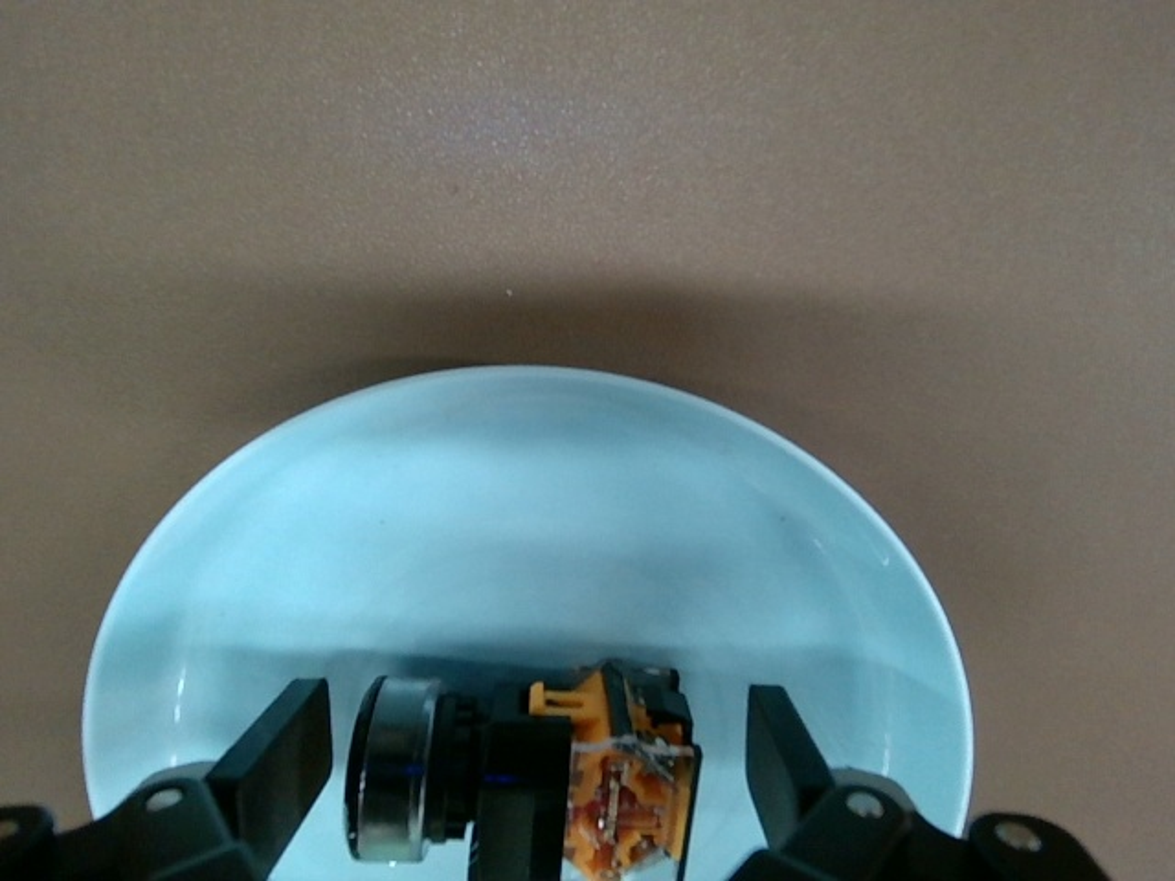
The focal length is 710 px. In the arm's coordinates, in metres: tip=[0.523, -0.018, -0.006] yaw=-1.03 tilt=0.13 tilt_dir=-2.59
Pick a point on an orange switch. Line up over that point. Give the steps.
Orange switch: pixel (617, 793)
Spot straight below the gripper: (545, 701)
Gap right in the image ≈ 0.016 m
Gap up in the image ≈ 0.000 m
Image right, in the arm's axes = (cos(yaw), sin(yaw)) = (cos(-1.03), sin(-1.03)) = (0.515, -0.857)
Image up, in the arm's axes = (-sin(yaw), cos(yaw)) = (0.857, 0.515)
Move = gap right × image right + gap up × image up = 0.016 × (0.515, -0.857) + 0.000 × (0.857, 0.515) = (0.008, -0.014) m
Target = tip + move = (0.523, -0.018) + (0.008, -0.014) = (0.531, -0.032) m
Distance to move = √(0.008² + (-0.014)²) = 0.016 m
Already lined up (within 0.02 m)? 0.016 < 0.02, so yes
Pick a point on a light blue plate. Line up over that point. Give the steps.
Light blue plate: pixel (533, 516)
Spot straight below the gripper: (545, 701)
Gap right in the image ≈ 0.000 m
Gap up in the image ≈ 0.047 m
Image right, in the arm's axes = (cos(yaw), sin(yaw)) = (cos(-1.03), sin(-1.03)) = (0.515, -0.857)
Image up, in the arm's axes = (-sin(yaw), cos(yaw)) = (0.857, 0.515)
Move = gap right × image right + gap up × image up = 0.000 × (0.515, -0.857) + 0.047 × (0.857, 0.515) = (0.040, 0.024) m
Target = tip + move = (0.523, -0.018) + (0.040, 0.024) = (0.563, 0.006) m
Distance to move = √(0.040² + 0.024²) = 0.047 m
Already lined up (within 0.02 m)? 0.047 ≥ 0.02, so no
